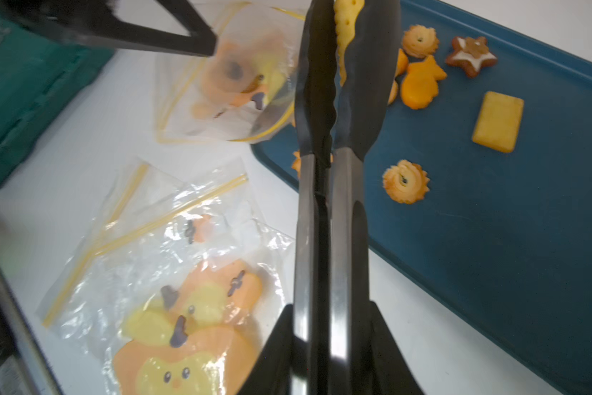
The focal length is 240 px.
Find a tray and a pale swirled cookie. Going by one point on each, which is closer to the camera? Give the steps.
Tray: at (531, 237), depth ≈ 21.4 cm
Pale swirled cookie: at (404, 178), depth ≈ 23.7 cm
Compare the depths: 21.4 < 23.7
Answer: tray
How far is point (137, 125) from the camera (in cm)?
30.7
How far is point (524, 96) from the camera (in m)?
0.252
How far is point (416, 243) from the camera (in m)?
0.224
